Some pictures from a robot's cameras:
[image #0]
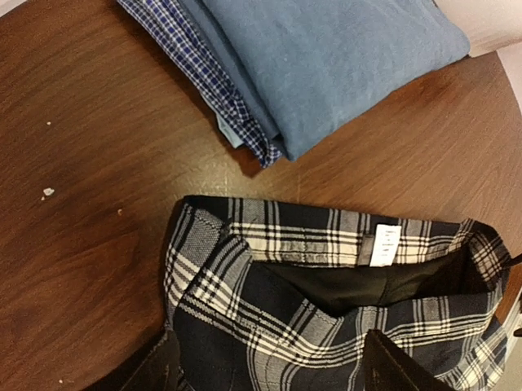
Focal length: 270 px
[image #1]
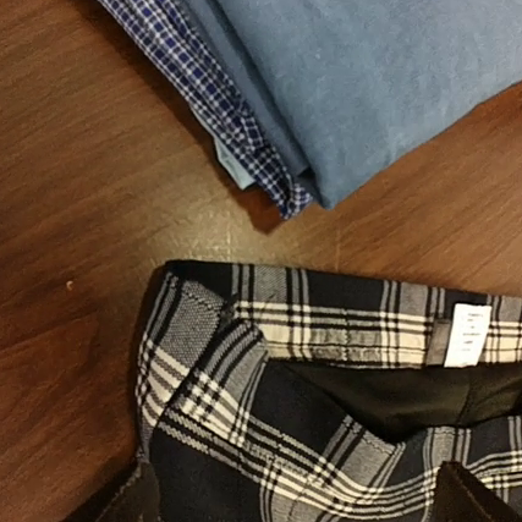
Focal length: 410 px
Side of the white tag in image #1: right.
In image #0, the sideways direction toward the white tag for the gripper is right.
